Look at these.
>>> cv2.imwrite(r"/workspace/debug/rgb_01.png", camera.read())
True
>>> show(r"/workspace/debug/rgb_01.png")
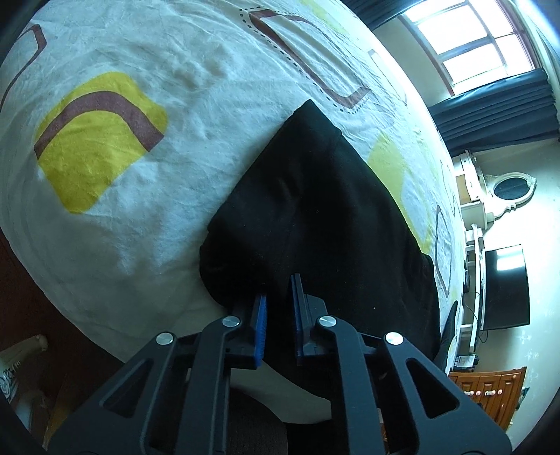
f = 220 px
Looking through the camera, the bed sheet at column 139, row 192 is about 4 inches away.
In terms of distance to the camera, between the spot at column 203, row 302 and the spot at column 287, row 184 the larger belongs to the spot at column 287, row 184.
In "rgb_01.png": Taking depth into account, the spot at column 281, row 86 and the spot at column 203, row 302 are 7 inches apart.
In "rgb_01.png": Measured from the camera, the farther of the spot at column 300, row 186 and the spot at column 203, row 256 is the spot at column 300, row 186.
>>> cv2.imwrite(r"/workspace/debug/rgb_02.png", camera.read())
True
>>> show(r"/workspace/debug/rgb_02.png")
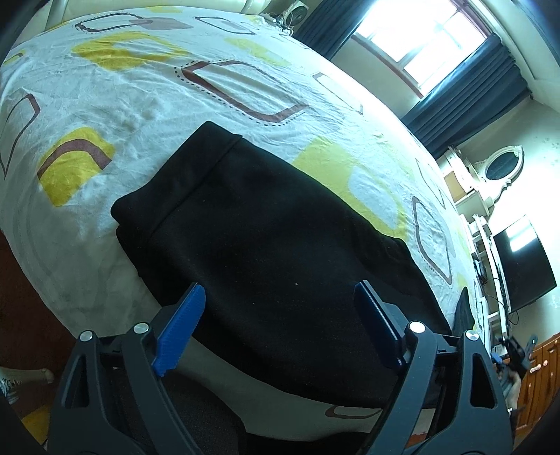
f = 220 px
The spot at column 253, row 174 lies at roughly 8 inches from the camera.
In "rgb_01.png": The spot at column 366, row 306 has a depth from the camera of 6 inches.
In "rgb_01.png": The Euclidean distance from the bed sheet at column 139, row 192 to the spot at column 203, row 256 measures 2 inches.
